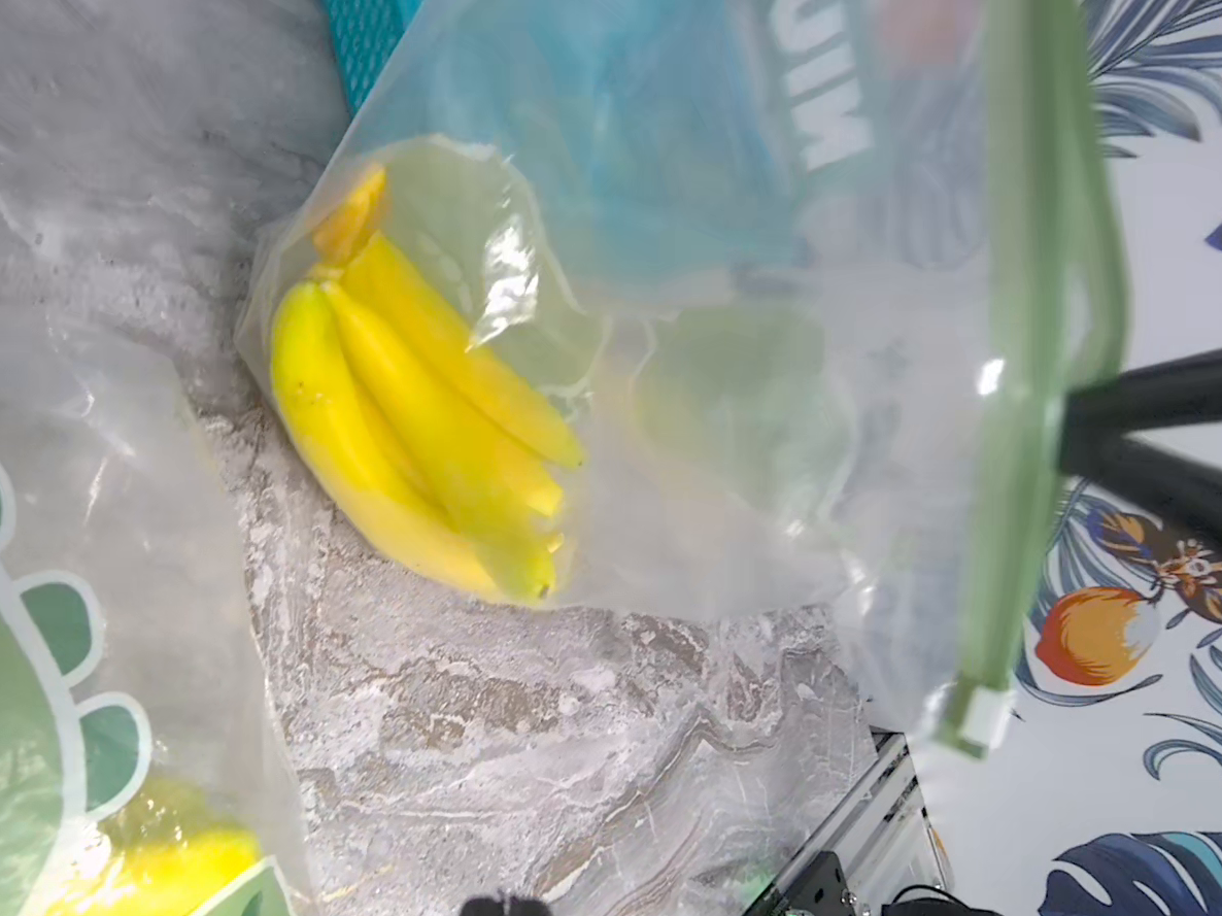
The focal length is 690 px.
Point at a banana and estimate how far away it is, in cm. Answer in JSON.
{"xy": [337, 426], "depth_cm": 27.4}
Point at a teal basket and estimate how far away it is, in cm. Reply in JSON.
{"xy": [358, 13], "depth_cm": 36.4}
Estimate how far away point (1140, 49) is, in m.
0.516
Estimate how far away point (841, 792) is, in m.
0.604
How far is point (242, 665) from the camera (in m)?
0.289
